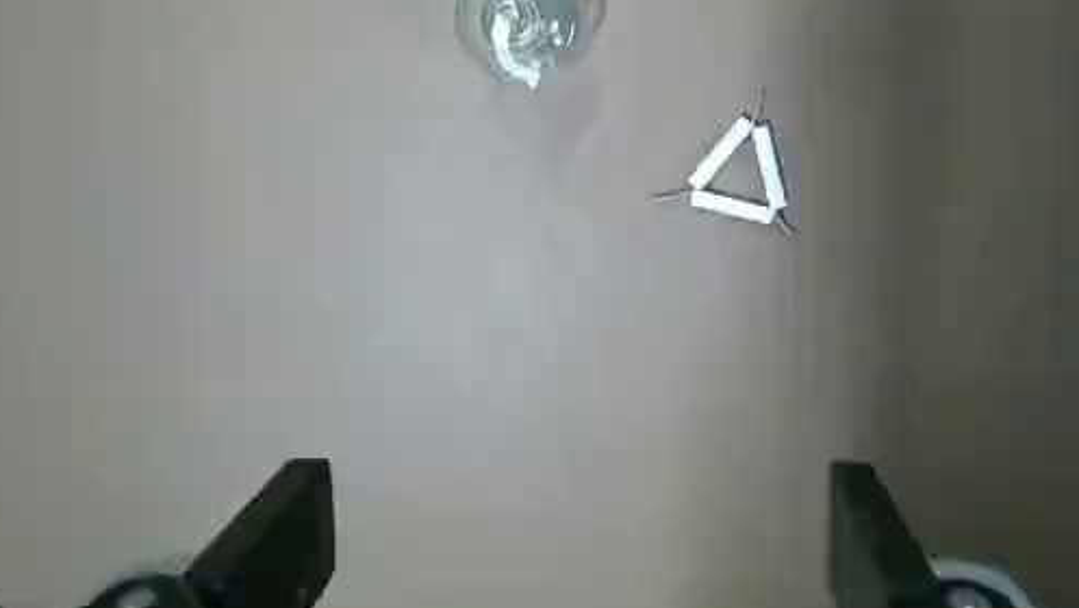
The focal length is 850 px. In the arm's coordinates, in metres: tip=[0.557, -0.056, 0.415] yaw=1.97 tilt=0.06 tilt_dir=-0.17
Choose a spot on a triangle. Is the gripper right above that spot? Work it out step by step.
Triangle: at (734, 205)
Where the gripper would land: (648, 167)
Gap right in the picture ≈ 0.057 m
Gap up in the picture ≈ -0.026 m
Picture right, in the arm's axes = (cos(yaw), sin(yaw)) = (cos(1.97), sin(1.97)) = (-0.389, 0.921)
Picture up, in the arm's axes = (-sin(yaw), cos(yaw)) = (-0.921, -0.389)
Move = gap right * picture right + gap up * picture up = 0.057 * (-0.389, 0.921) + (-0.026) * (-0.921, -0.389) = (0.002, 0.063) m
Target = tip + move = (0.557, -0.056) + (0.002, 0.063) = (0.559, 0.007) m
Distance to move = sqrt(0.002^2 + 0.063^2) = 0.063 m
Lined up (within 0.02 m)? 0.063 >= 0.02, so no
